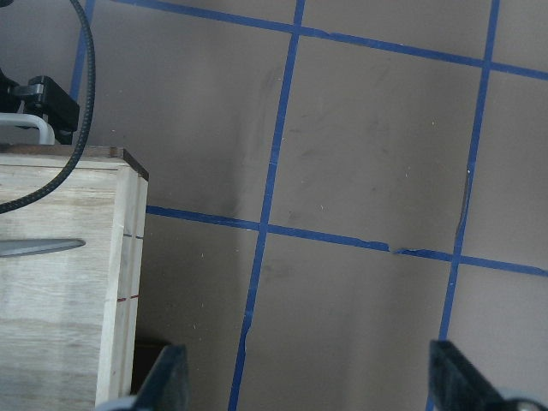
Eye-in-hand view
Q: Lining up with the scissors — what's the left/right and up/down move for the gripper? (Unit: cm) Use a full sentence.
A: Lining up the fingers on the scissors means moving them 24.9 cm left and 0.1 cm up.
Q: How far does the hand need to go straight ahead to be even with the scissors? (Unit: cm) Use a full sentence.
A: In the gripper's forward direction, the gap from the tips to the scissors measures 19.0 cm.
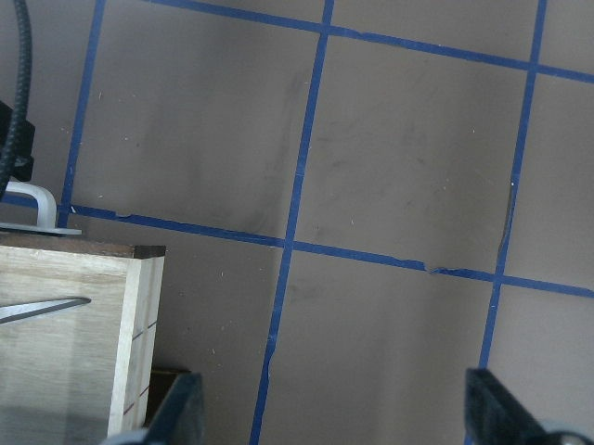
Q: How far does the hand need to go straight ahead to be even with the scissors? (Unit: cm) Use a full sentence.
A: In the gripper's forward direction, the gap from the tips to the scissors measures 18.4 cm.
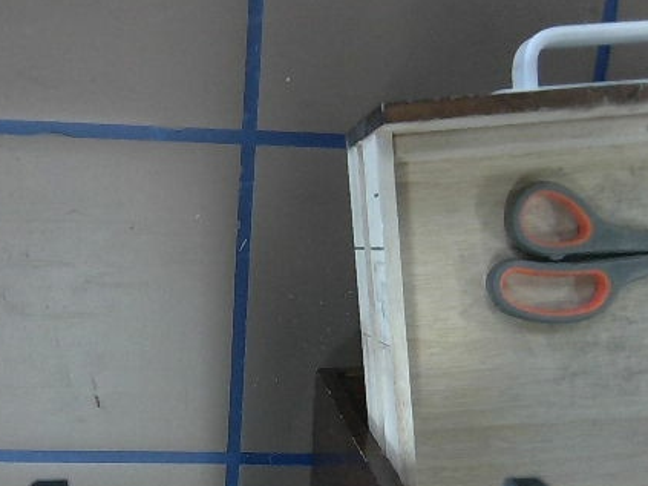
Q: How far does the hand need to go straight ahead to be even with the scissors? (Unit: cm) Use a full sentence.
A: In the gripper's forward direction, the gap from the tips to the scissors measures 25.7 cm.
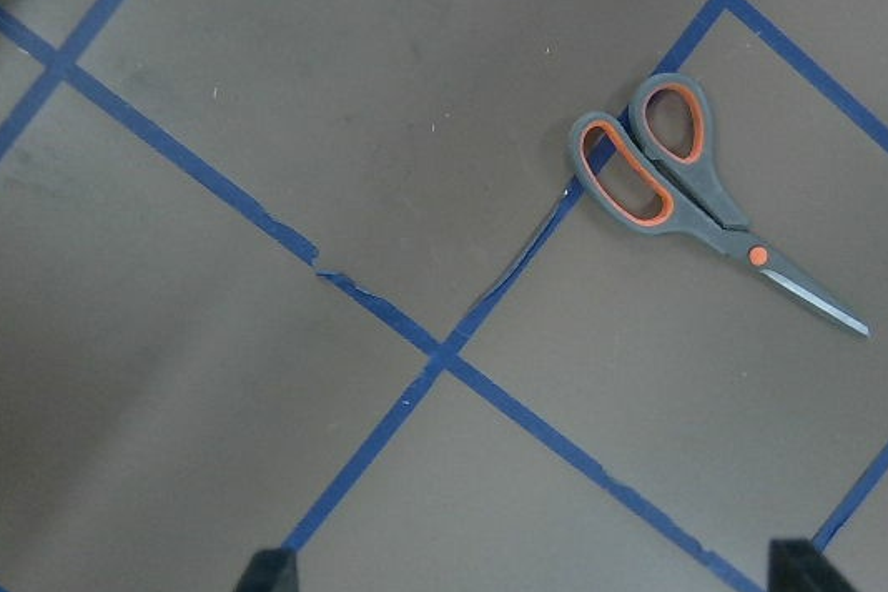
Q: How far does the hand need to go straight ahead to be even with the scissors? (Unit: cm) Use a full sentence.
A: In the gripper's forward direction, the gap from the tips to the scissors measures 25.6 cm.
